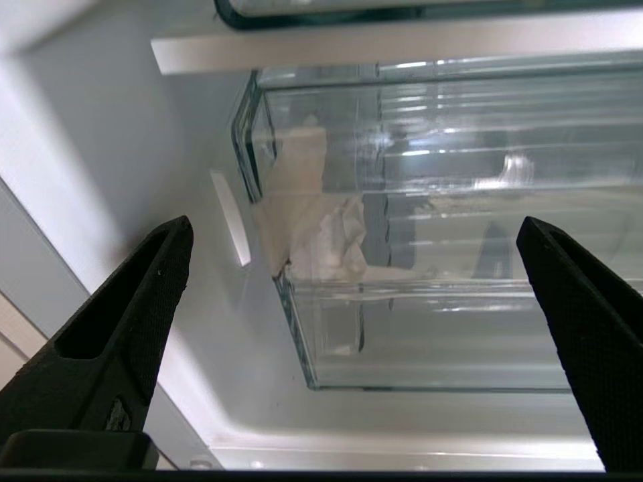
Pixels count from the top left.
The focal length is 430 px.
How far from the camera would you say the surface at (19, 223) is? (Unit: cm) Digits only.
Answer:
10.7
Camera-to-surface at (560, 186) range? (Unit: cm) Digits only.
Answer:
19.0
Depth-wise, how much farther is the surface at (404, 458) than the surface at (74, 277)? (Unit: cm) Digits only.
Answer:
8.0
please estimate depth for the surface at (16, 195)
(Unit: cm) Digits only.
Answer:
10.2
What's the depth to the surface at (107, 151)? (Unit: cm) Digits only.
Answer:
10.9
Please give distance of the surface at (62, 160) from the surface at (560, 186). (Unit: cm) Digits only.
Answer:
18.8
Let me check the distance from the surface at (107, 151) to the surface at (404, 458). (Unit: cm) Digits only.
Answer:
17.9
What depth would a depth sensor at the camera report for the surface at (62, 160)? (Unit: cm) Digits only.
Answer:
10.0
